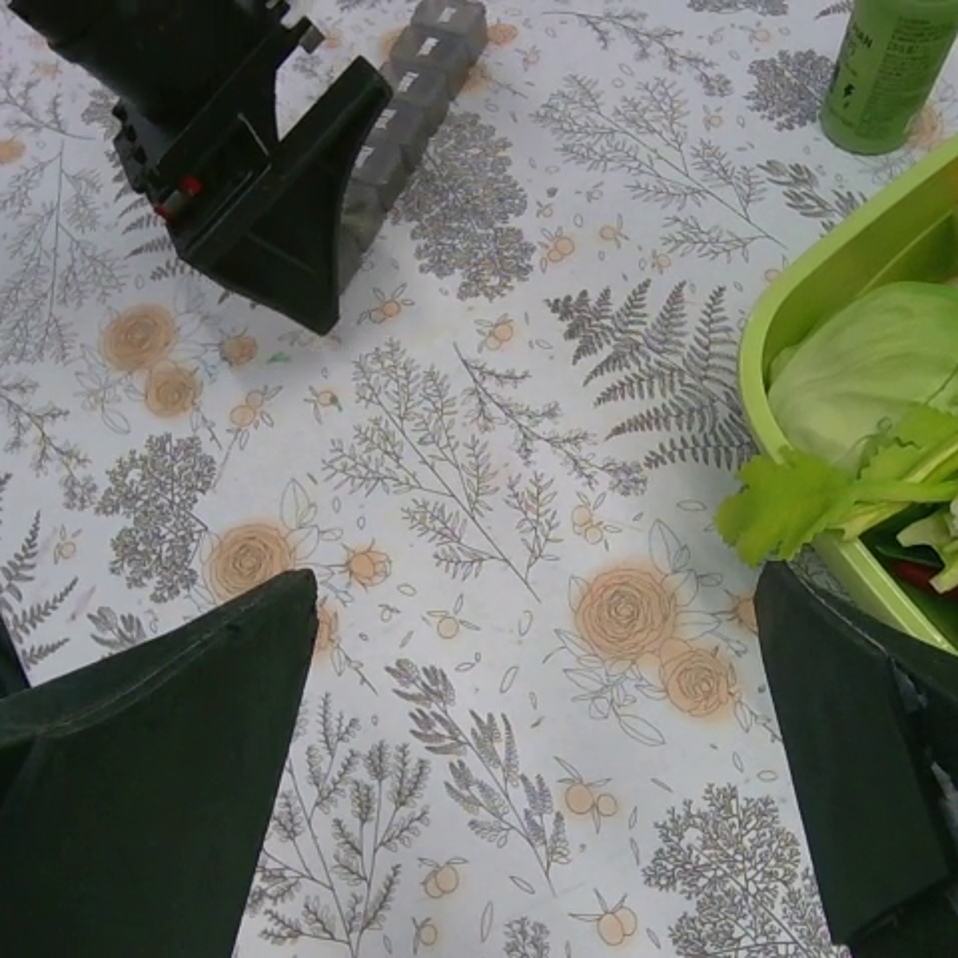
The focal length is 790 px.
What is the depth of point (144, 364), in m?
0.402
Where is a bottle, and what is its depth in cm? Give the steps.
Pixel: (895, 48)
Endpoints: (838, 53), (933, 83)
Apparent span = √((933 - 838)² + (83 - 53)²) = 100 px
True span ≈ 4.8 cm
Distance from the camera = focal length × true span / apparent span = 790 × 4.8 / 100 = 37.9 cm
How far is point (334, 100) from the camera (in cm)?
28.1
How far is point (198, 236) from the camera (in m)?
0.287
